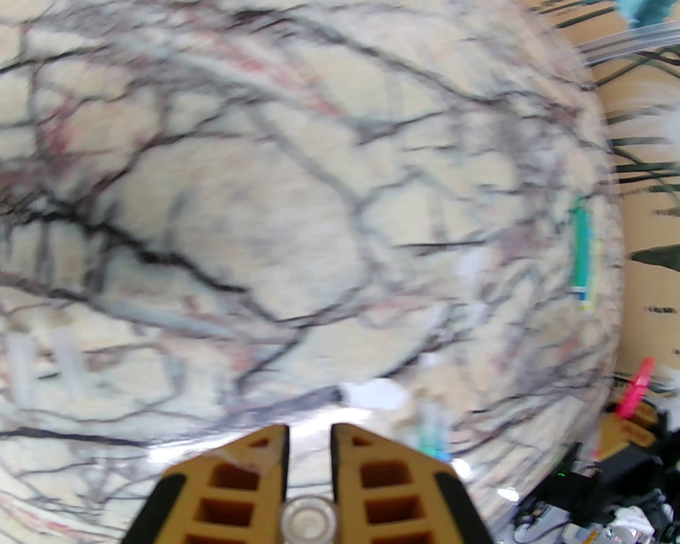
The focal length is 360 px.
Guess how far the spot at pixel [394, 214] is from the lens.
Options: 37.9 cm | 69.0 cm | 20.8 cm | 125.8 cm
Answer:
20.8 cm
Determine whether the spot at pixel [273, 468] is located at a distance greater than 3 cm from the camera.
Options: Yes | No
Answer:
Yes
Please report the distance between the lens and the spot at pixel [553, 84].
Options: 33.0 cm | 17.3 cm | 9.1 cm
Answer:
33.0 cm
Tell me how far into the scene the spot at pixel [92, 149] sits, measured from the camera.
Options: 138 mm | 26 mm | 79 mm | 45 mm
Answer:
138 mm
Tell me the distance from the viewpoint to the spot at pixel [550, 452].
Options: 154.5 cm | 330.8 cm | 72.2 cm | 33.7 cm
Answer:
33.7 cm
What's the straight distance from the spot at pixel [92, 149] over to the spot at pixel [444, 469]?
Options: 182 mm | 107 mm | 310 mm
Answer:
182 mm
